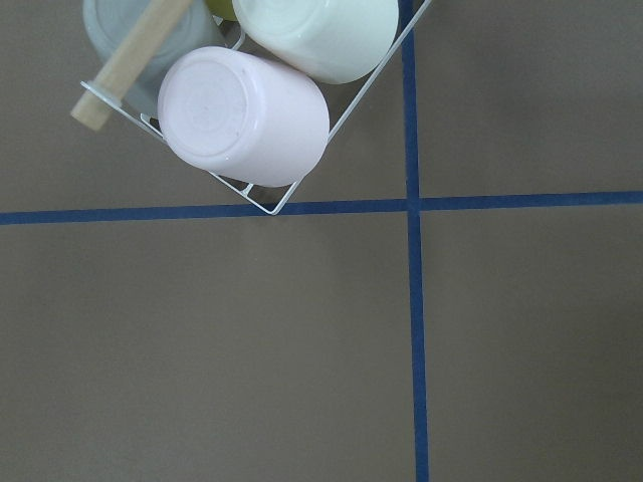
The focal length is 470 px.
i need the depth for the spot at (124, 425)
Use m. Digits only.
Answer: 0.384
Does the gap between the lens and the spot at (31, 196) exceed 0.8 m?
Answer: No
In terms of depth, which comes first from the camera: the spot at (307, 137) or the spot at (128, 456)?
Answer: spot at (307, 137)
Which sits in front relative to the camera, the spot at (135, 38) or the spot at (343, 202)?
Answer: spot at (135, 38)
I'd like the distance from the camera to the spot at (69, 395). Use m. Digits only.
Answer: 0.387
